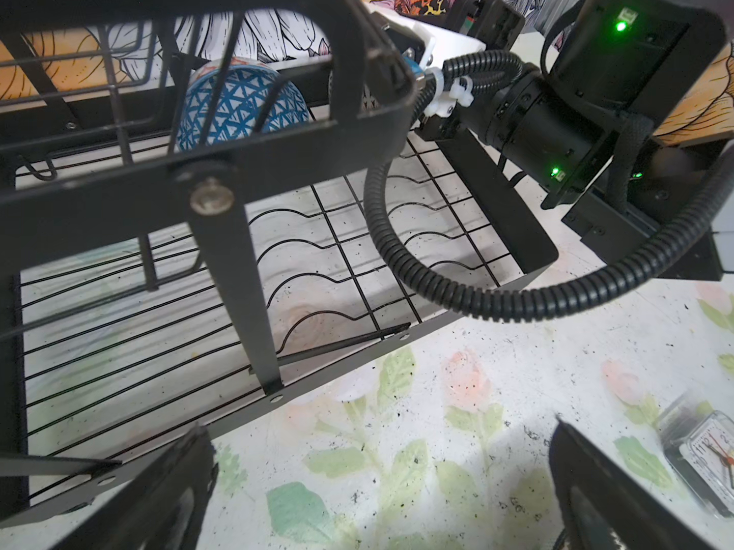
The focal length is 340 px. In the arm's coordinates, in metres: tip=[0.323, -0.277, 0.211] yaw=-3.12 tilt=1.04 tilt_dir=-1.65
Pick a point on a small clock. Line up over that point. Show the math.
Small clock: pixel (712, 454)
Going straight down, the gripper lands at: (338, 471)
Gap right in the image ≈ 0.311 m
Gap up in the image ≈ 0.008 m
Image right, in the arm's axes = (cos(yaw), sin(yaw)) = (cos(-3.12), sin(-3.12)) = (-1.000, -0.022)
Image up, in the arm's axes = (-sin(yaw), cos(yaw)) = (0.022, -1.000)
Move = gap right × image right + gap up × image up = 0.311 × (-1.000, -0.022) + 0.008 × (0.022, -1.000) = (-0.311, -0.015) m
New position = tip + move = (0.323, -0.277) + (-0.311, -0.015) = (0.012, -0.292) m
Length of the move = √((-0.311)² + (-0.015)²) = 0.311 m
Already lined up (within 0.02 m)? 0.311 ≥ 0.02, so no
